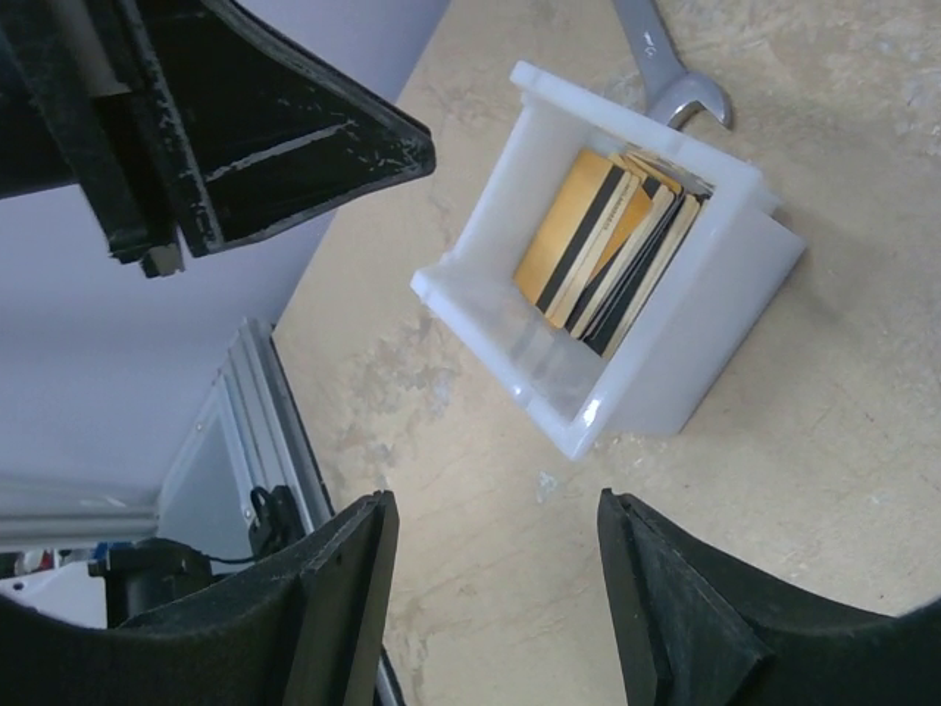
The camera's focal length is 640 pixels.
Operator: How far must the arm move sideways so the gripper is aligned with the wrench? Roughly is fine.
Robot: 90 mm to the right
Operator: Does the TCP fall short of the wrench after 100 mm along its heading? Reply YES or NO.
Robot: YES
